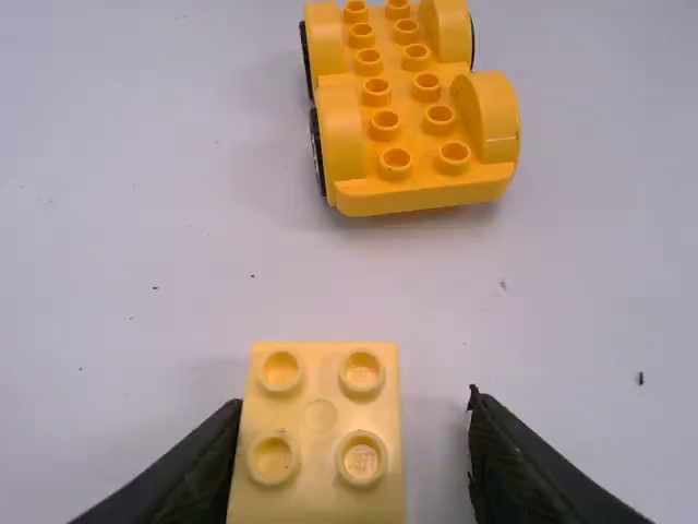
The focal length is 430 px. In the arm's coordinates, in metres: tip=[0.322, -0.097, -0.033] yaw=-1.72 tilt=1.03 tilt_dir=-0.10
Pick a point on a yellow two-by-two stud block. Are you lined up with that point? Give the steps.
Yellow two-by-two stud block: at (321, 431)
Spot straight below the gripper: (360, 420)
Offset right in the picture ≈ -0.005 m
Offset up in the picture ≈ -0.006 m
Picture right, in the arm's axes = (cos(yaw), sin(yaw)) = (cos(-1.72), sin(-1.72)) = (-0.149, -0.989)
Picture up, in the arm's axes = (-sin(yaw), cos(yaw)) = (0.989, -0.149)
Move = offset right × picture right + offset up × picture up = -0.005 × (-0.149, -0.989) + (-0.006) × (0.989, -0.149) = (-0.005, 0.006) m
New position = tip + move = (0.322, -0.097) + (-0.005, 0.006) = (0.317, -0.091) m
Length of the move = √((-0.005)² + 0.006²) = 0.008 m
Lined up (within 0.02 m)? 0.008 < 0.02, so yes
